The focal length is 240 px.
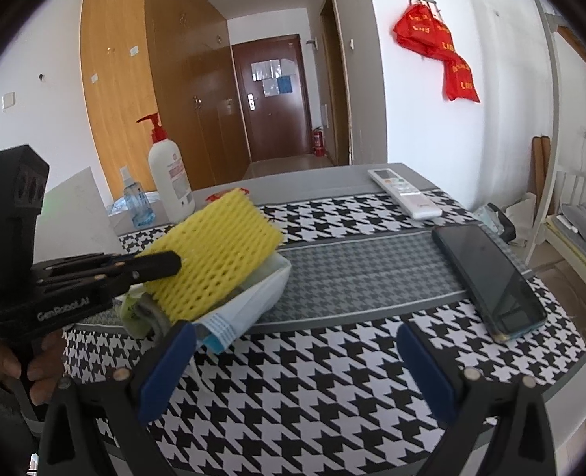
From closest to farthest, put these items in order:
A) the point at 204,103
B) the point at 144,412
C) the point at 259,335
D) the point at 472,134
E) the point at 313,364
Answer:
1. the point at 144,412
2. the point at 313,364
3. the point at 259,335
4. the point at 472,134
5. the point at 204,103

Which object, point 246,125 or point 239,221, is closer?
point 239,221

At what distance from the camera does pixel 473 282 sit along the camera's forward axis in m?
0.17

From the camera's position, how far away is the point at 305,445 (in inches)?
4.06

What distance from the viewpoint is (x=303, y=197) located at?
1.303 feet

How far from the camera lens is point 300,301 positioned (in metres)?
0.21

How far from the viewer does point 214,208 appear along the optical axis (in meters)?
0.19

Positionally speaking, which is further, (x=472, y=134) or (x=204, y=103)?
(x=204, y=103)

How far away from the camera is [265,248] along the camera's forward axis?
17.8 centimetres

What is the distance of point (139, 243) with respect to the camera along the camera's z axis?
1.179 feet

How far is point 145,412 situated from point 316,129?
3793 mm

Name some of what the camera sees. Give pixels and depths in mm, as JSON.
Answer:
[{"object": "white basket", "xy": [264, 296], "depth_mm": 159}, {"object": "phone", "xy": [488, 281], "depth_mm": 169}, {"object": "houndstooth cloth", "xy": [335, 379], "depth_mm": 140}]

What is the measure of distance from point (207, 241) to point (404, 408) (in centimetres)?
18.1

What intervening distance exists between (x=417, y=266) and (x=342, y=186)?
0.773 feet

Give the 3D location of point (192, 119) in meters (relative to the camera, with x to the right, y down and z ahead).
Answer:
(-0.787, -0.942, 1.621)

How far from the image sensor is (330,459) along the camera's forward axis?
0.305 ft

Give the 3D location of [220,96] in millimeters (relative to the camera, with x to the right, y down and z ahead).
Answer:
(-832, -1631, 2341)

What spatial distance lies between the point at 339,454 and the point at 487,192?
188.9 centimetres
